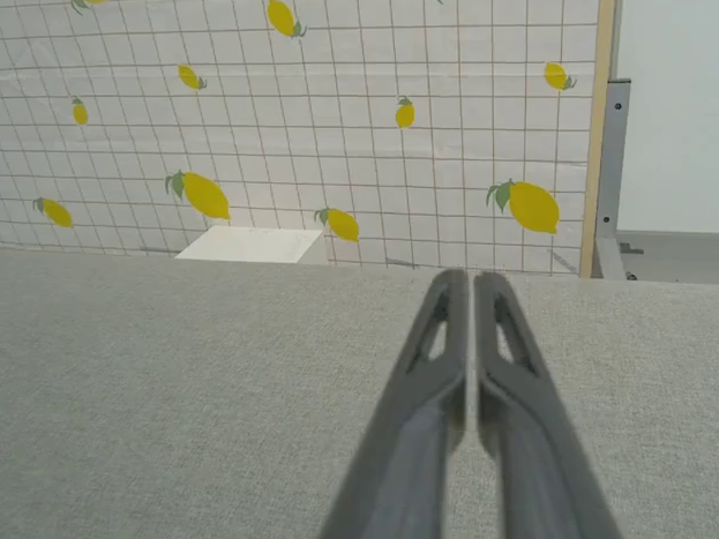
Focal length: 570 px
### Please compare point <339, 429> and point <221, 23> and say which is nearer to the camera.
Point <339, 429>.

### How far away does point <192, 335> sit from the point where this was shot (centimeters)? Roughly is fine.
40 centimetres.

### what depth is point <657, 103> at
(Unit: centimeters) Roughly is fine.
92 centimetres.

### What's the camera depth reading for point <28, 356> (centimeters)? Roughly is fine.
40 centimetres.

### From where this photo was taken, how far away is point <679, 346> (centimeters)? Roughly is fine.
33 centimetres.

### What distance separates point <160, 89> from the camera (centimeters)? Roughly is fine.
101 centimetres.

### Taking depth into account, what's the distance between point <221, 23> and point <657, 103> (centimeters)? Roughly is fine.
74 centimetres.

